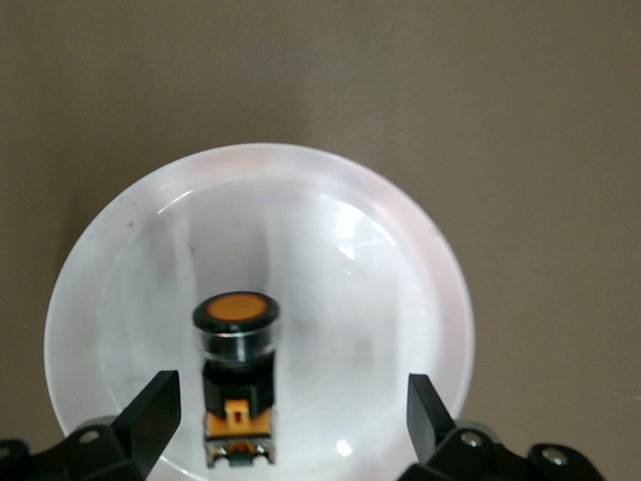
1. How far is the orange switch seen at (x=236, y=371) from where the picture was taken? [cm] Tell me briefly.
15 cm, roughly.
2. How far is the surface at (x=283, y=53) from me, looking through this camera? [cm] Answer in a sentence.
I'd estimate 17 cm.
3. Need depth of the pale pink plate seen at (x=331, y=230) from the camera. [cm] Tell me briefly.
Maybe 18 cm.
4. Estimate the camera's range to the surface at (x=576, y=279). [cm] Tell me briefly.
Roughly 20 cm from the viewpoint.
5. Please report the distance between the lens and the surface at (x=207, y=167). [cm] Tell me briefly.
About 16 cm.
6. depth from camera for the surface at (x=518, y=88)
[cm] Answer in a sentence.
It's 18 cm away.
7. I want to know how far the surface at (x=170, y=204) is from the camera. [cm] Answer in a sentence.
It's 17 cm away.
8. Estimate the real-world distance between the pale pink plate seen at (x=331, y=230) and the orange switch seen at (x=236, y=371). [cm] Tell me briefly.
Best guess: 7 cm.
